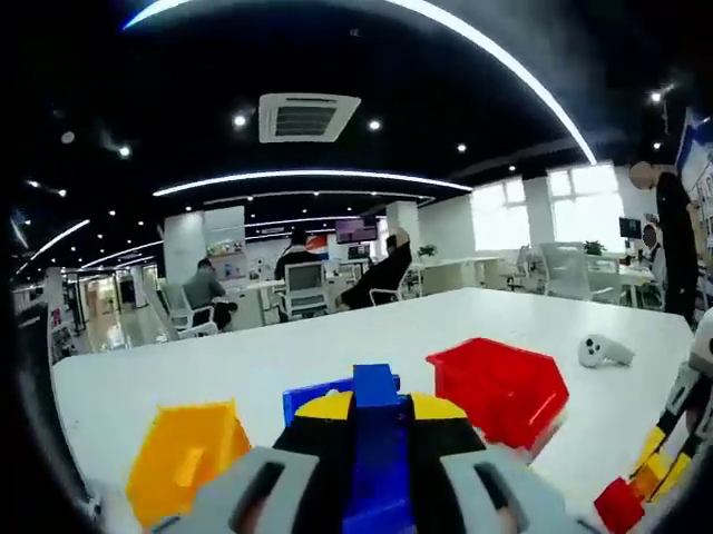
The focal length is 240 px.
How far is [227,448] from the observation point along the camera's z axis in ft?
0.475

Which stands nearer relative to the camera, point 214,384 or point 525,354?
point 525,354

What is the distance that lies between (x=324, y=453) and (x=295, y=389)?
21.1 centimetres

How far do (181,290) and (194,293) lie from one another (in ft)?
0.543

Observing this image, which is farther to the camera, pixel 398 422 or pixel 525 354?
pixel 525 354

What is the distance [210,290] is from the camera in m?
2.179

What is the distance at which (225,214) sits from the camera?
311.3 centimetres

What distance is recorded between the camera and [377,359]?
18.88 inches

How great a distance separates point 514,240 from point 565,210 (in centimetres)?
116.7

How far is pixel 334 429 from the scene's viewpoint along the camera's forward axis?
7.5cm

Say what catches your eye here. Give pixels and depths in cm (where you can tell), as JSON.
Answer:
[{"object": "blue plastic bin", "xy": [303, 401]}, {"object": "white counter", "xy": [223, 373], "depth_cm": 43.1}, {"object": "red plastic bin", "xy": [501, 384]}, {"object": "yellow plastic bin", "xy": [184, 456]}, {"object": "white handheld controller", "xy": [605, 352]}, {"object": "blue plastic toy block", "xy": [377, 389], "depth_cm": 10.5}]

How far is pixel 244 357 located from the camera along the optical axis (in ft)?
1.705

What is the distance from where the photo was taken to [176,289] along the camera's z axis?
1866mm

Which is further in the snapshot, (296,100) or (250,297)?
(250,297)

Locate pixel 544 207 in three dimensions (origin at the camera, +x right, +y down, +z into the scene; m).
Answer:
(2.908, -1.313, 3.084)

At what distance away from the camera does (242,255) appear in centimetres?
322.4

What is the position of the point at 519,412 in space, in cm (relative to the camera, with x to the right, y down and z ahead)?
(15.5, 13.4, 18.8)

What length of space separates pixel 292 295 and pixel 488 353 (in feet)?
7.367
